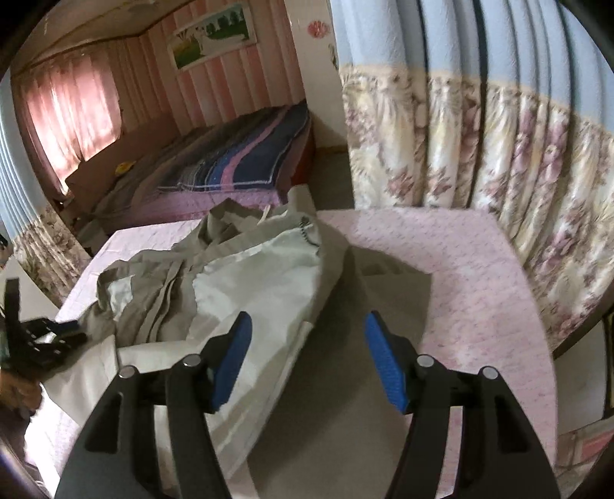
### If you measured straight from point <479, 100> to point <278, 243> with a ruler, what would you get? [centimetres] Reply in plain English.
My estimate is 38.2 cm.

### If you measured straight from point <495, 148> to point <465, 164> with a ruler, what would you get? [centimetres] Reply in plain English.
My estimate is 6.9 cm.

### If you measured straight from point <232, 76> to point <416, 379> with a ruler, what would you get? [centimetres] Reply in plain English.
My estimate is 345.0 cm.

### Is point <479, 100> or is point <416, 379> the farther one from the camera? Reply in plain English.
That would be point <479, 100>.

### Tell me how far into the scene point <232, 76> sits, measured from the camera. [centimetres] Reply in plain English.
It's 236.2 cm away.

